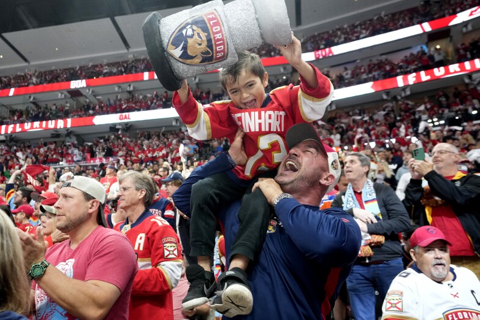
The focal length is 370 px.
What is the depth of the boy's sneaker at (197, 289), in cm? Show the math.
Opposite edges: (196, 263), (191, 309)
Physical size across the line of sight ≈ 21.3 cm
Size in the image = sqrt((196 - 191)^2 + (309 - 263)^2) = 46 px
Depth = focal length * physical size / size in the image = 370 * 21.3 / 46 = 171.3 cm
